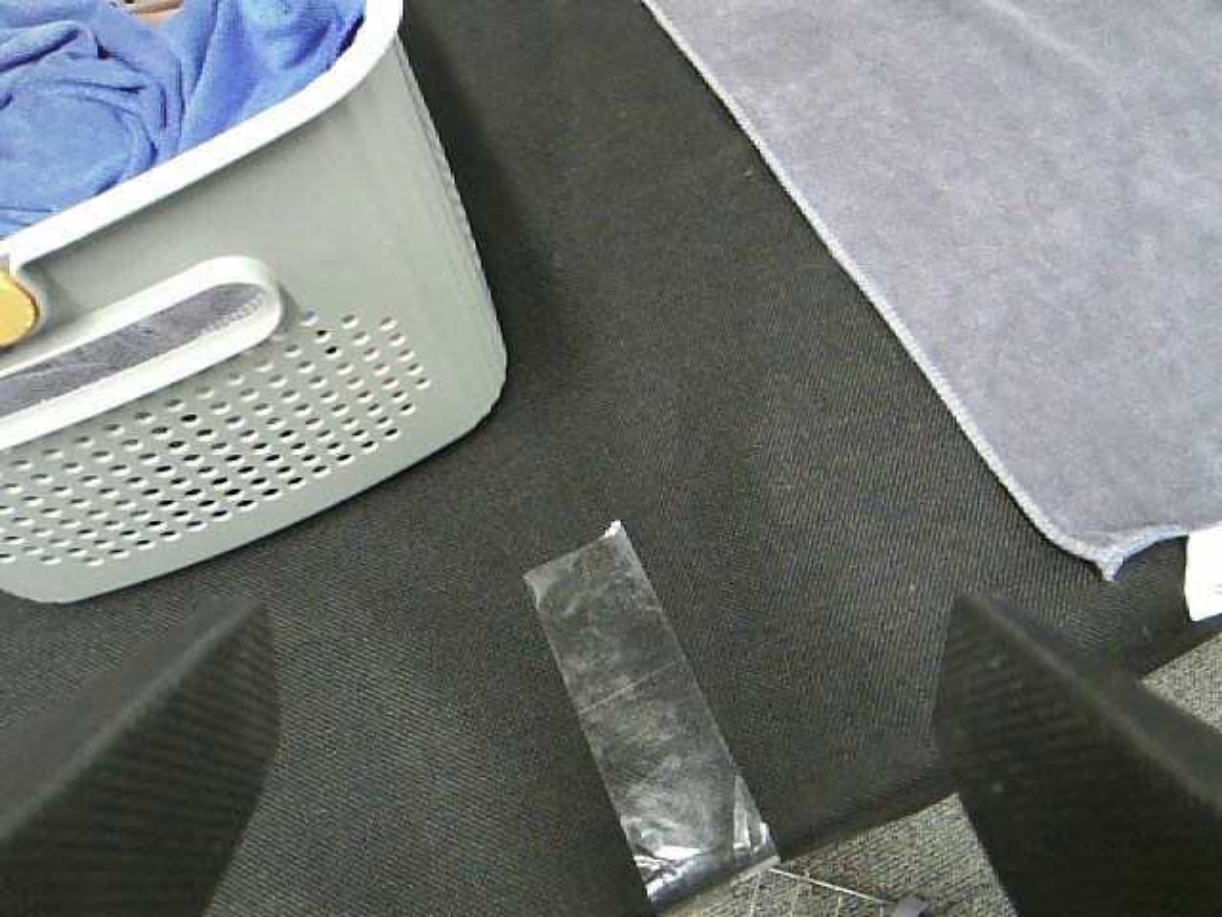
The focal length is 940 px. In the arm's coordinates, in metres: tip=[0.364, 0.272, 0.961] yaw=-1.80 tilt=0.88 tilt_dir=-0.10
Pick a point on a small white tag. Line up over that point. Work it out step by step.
Small white tag: pixel (1203, 577)
Spot straight below the gripper: (690, 837)
Offset right in the image ≈ 0.186 m
Offset up in the image ≈ 0.086 m
Image right, in the arm's axes = (cos(yaw), sin(yaw)) = (cos(-1.80), sin(-1.80)) = (-0.227, -0.974)
Image up, in the arm's axes = (-sin(yaw), cos(yaw)) = (0.974, -0.227)
Move = offset right × image right + offset up × image up = 0.186 × (-0.227, -0.974) + 0.086 × (0.974, -0.227) = (0.042, -0.201) m
Goal = tip + move = (0.364, 0.272) + (0.042, -0.201) = (0.406, 0.071) m
Distance to move = √(0.042² + (-0.201)²) = 0.205 m
Already lined up (within 0.02 m)? 0.205 ≥ 0.02, so no
